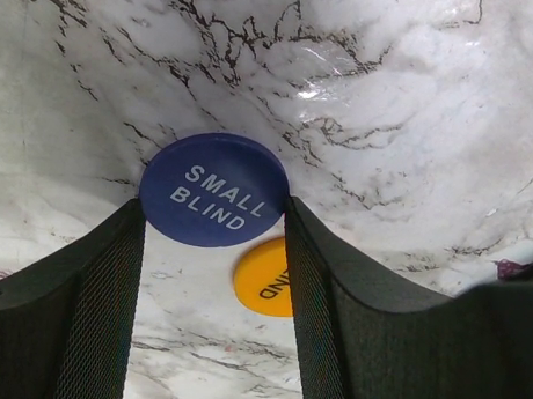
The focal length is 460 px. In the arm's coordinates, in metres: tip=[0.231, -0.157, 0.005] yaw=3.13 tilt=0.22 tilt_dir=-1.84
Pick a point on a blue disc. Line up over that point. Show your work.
Blue disc: at (213, 189)
Spot straight below the gripper: (213, 206)
Offset right in the picture ≈ 0.000 m
Offset up in the picture ≈ 0.010 m
Picture right, in the arm's axes = (cos(yaw), sin(yaw)) = (cos(3.13), sin(3.13)) = (-1.000, 0.012)
Picture up, in the arm's axes = (-sin(yaw), cos(yaw)) = (-0.012, -1.000)
Move = offset right × picture right + offset up × picture up = 0.000 × (-1.000, 0.012) + 0.010 × (-0.012, -1.000) = (0.000, -0.010) m
New position = tip + move = (0.231, -0.157) + (0.000, -0.010) = (0.231, -0.167) m
Length of the move = √(0.000² + (-0.010)²) = 0.010 m
Lined up to begin with (within 0.02 m)? 0.010 < 0.02, so yes
